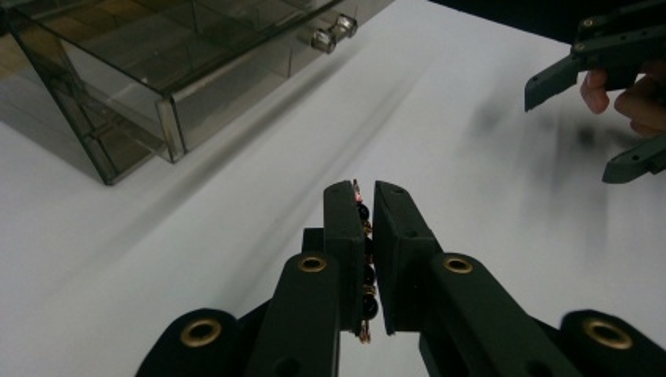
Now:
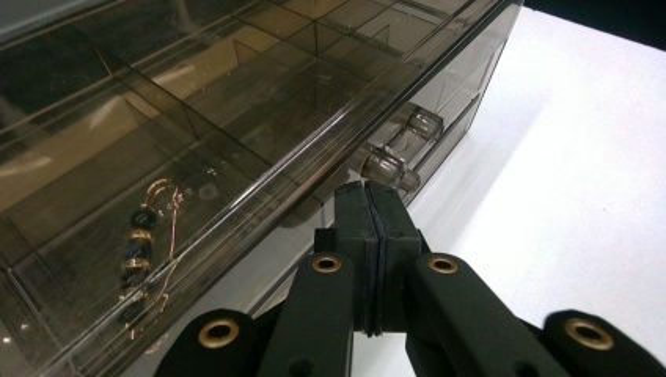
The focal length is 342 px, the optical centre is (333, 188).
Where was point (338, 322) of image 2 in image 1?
on the gripper
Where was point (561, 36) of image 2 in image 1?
out of view
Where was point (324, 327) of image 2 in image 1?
on the gripper
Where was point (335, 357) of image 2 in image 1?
on the gripper
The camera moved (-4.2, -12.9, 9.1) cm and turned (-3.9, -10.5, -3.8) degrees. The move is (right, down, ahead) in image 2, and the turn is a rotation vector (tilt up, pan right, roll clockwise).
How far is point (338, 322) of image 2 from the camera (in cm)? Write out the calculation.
In image 1: it moves with the camera, so can't triangulate
Depth by eye ≈ 5.6 cm
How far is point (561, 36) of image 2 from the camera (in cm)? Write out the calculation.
In image 1: out of view, so can't triangulate
Depth by eye ≈ 30.4 cm
